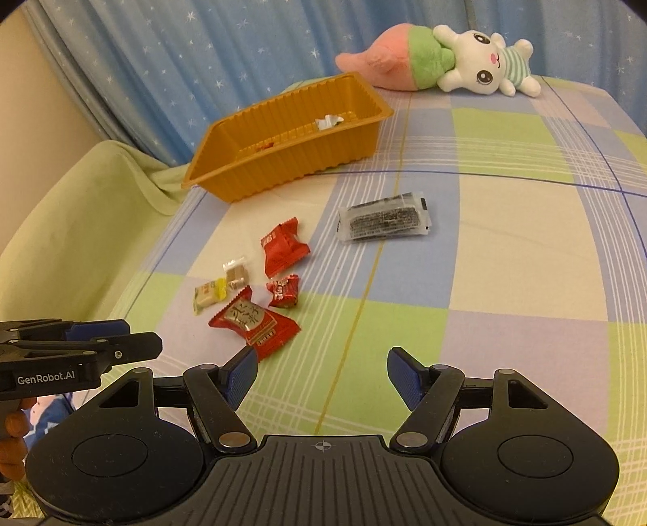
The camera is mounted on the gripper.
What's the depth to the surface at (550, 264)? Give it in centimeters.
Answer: 21.2 cm
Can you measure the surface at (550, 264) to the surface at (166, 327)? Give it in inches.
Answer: 15.5 in
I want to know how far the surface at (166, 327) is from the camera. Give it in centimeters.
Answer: 30.9 cm
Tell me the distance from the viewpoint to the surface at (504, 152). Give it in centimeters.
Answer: 30.4 cm
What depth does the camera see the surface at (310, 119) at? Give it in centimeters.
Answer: 46.5 cm
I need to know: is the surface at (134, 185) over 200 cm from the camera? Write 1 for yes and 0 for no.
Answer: 0
